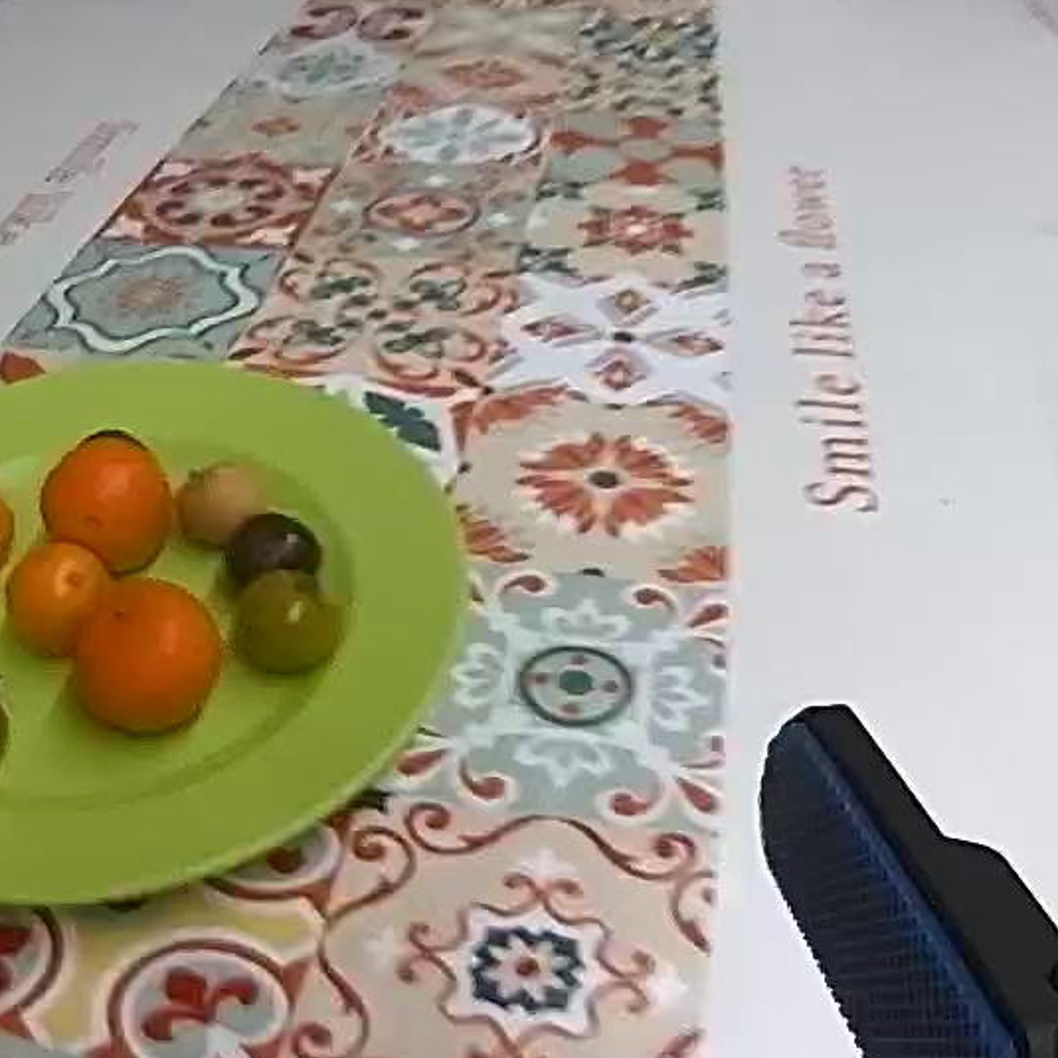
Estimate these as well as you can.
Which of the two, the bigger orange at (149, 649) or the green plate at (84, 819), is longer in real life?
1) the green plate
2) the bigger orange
1)
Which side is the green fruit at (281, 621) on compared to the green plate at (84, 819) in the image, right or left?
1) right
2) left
1)
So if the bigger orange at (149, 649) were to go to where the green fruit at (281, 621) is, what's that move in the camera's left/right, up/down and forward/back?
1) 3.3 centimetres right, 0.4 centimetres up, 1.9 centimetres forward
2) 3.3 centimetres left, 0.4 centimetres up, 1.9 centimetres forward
1)
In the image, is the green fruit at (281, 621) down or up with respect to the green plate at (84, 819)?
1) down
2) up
2)
